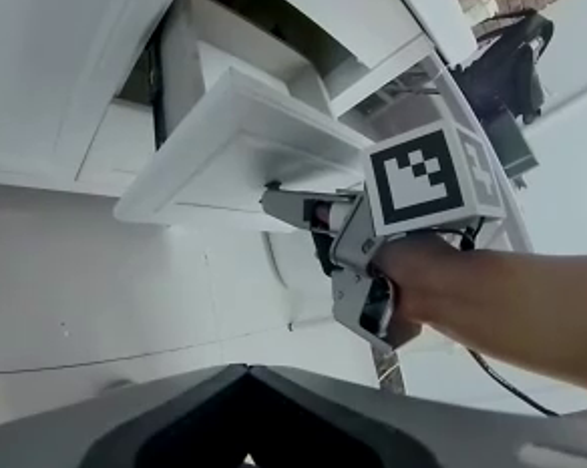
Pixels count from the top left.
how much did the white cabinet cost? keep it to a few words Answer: can't tell from the photo
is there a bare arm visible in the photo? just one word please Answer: yes
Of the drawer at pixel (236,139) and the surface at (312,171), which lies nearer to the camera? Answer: The drawer at pixel (236,139)
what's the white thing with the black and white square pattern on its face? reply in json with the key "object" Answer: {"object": "cube with a fiducial marker"}
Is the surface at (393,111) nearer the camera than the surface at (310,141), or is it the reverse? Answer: The surface at (310,141)
